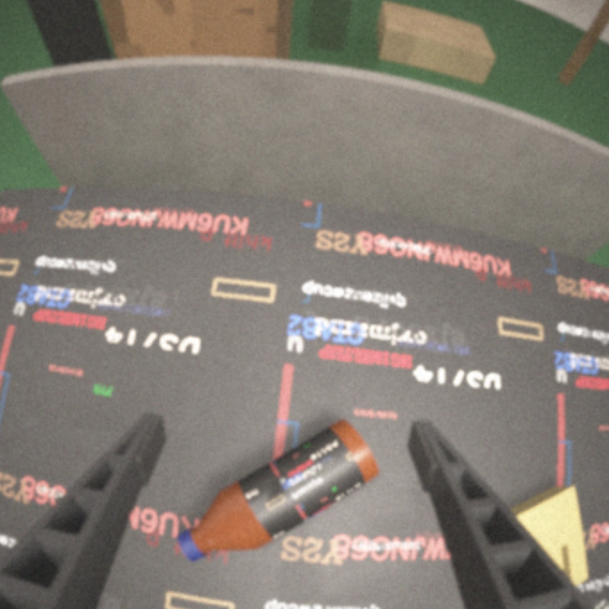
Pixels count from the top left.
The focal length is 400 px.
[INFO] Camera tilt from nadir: 23°
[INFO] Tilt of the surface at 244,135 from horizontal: 90°
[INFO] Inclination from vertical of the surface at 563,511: 90°
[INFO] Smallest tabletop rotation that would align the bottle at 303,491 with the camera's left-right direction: 32°
